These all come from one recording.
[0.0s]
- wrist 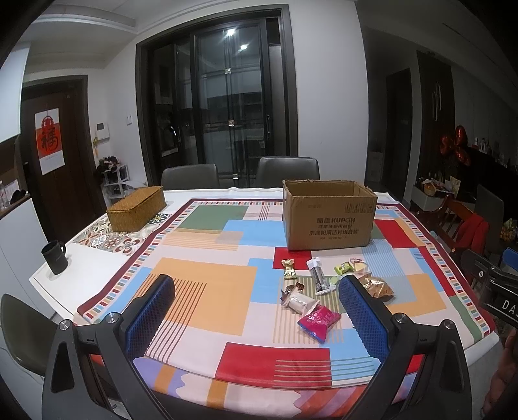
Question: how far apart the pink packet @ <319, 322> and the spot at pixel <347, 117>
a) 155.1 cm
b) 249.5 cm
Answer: a

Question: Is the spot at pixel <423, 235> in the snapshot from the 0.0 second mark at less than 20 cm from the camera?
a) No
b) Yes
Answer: a

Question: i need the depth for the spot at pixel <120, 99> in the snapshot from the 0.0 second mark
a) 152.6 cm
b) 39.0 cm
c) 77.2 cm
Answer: a

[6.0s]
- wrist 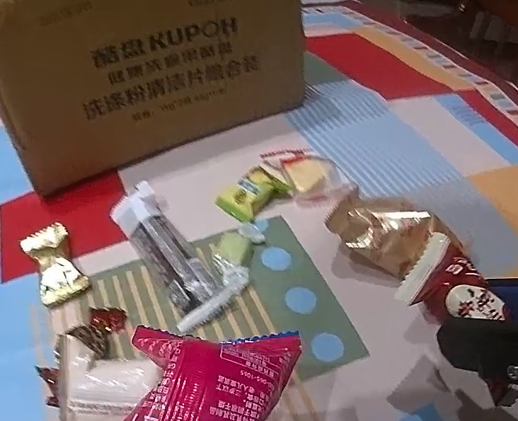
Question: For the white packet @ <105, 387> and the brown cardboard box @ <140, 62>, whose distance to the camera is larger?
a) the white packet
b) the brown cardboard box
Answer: b

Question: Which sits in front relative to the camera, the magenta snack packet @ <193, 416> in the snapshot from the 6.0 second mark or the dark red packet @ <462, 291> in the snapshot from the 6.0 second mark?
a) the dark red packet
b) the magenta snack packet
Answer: b

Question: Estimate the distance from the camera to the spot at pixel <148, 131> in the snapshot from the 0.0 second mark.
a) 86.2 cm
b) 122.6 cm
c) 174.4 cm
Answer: c

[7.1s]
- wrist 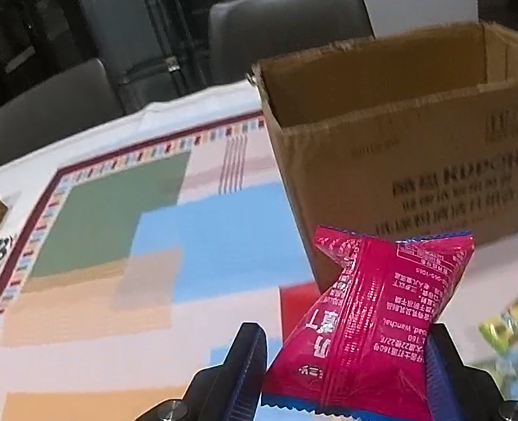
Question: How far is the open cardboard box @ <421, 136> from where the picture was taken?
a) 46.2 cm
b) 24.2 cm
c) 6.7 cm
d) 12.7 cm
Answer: b

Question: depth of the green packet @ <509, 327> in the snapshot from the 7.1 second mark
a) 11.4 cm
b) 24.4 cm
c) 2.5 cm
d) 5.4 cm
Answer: b

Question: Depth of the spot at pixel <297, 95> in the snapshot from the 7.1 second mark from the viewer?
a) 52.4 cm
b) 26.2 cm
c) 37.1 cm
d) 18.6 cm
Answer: c

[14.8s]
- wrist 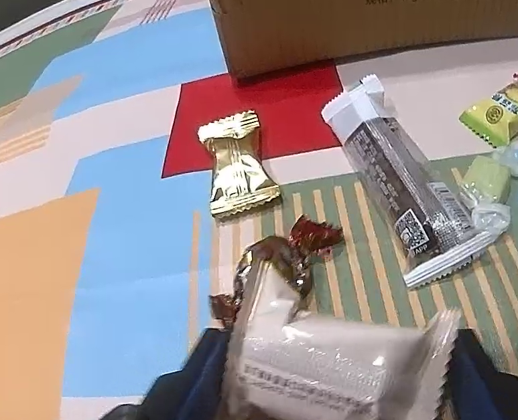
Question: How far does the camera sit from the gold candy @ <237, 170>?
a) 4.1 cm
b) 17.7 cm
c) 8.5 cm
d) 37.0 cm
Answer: b

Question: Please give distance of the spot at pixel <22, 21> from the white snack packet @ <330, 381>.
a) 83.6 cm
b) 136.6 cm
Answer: a

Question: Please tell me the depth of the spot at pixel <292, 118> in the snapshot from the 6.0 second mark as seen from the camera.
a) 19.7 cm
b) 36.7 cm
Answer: b

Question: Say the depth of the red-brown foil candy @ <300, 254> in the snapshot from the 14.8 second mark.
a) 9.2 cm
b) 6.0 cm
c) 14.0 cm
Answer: c

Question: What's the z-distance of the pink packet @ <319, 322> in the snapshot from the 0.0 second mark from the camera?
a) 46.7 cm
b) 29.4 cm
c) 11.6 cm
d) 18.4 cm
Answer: b

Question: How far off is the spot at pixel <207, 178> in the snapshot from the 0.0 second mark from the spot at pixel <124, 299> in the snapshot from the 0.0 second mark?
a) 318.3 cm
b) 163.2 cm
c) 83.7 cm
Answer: c

